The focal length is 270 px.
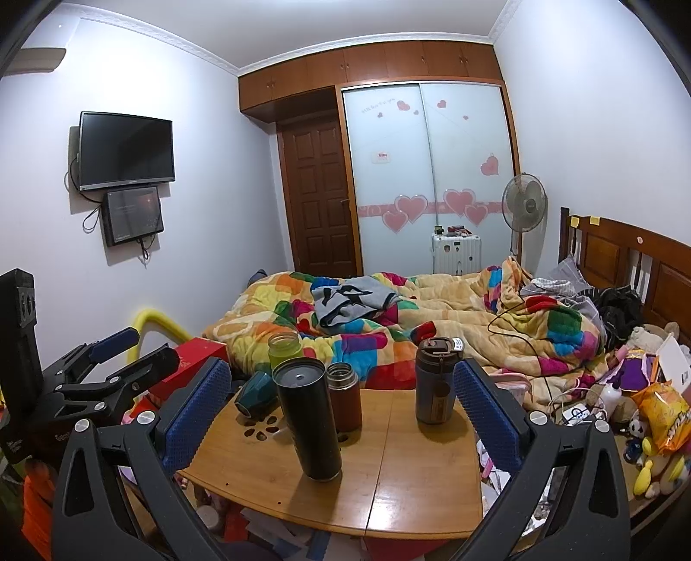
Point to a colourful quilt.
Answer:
(432,319)

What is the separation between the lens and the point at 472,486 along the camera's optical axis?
278 mm

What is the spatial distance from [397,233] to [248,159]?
165.0cm

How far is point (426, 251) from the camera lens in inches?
89.42

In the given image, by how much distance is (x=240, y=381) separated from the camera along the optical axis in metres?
0.811

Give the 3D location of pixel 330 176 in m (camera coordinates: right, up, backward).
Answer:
(-0.095, 1.218, -2.771)

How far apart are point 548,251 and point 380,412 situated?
1853 mm

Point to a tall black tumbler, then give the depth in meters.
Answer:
(309, 419), 0.284 meters

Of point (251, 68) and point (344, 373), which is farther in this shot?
point (251, 68)

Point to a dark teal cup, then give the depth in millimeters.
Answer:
(255, 395), 485 millimeters

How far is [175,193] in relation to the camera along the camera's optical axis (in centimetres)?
148.7

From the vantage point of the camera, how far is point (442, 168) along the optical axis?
1.999 m

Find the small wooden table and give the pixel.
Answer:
(423,475)

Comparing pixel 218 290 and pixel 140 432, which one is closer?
pixel 140 432

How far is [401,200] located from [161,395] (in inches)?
86.02

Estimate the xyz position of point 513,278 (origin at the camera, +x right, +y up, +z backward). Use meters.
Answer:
(0.705, 0.032, -0.917)

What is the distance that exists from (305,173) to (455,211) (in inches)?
66.54

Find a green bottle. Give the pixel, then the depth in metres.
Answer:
(284,348), 0.424 metres

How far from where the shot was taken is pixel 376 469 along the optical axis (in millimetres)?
347

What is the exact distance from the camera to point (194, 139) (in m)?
1.590

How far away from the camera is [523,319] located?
0.755 meters

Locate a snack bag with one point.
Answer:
[661,414]

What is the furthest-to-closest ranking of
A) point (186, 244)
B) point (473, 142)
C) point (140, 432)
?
point (473, 142), point (186, 244), point (140, 432)
